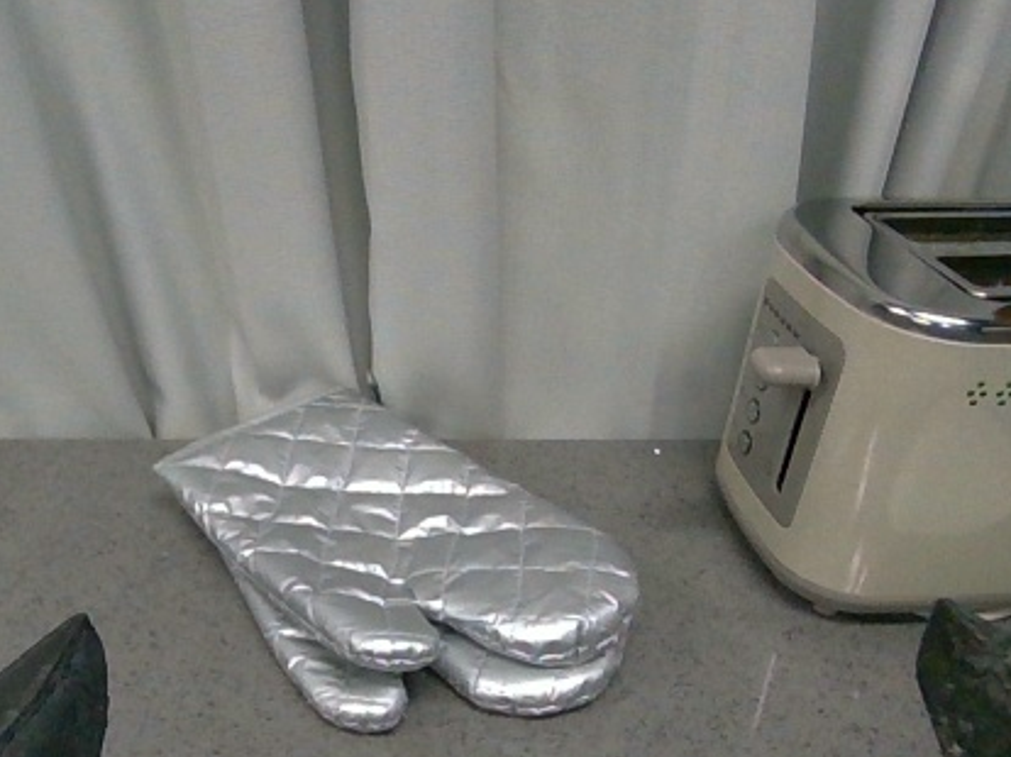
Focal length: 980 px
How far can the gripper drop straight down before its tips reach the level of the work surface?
Around 282 millimeters.
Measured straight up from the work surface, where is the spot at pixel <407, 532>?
Around 28 millimeters.
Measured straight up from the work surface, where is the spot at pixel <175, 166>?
Around 185 millimeters.
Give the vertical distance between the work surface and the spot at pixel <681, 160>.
Around 200 millimeters.
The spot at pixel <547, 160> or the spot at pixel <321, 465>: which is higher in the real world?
The spot at pixel <547, 160>.
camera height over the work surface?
Around 351 millimeters.
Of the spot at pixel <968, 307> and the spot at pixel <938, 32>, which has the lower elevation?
The spot at pixel <968, 307>.
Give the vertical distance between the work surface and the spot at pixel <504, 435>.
Around 0 millimeters.
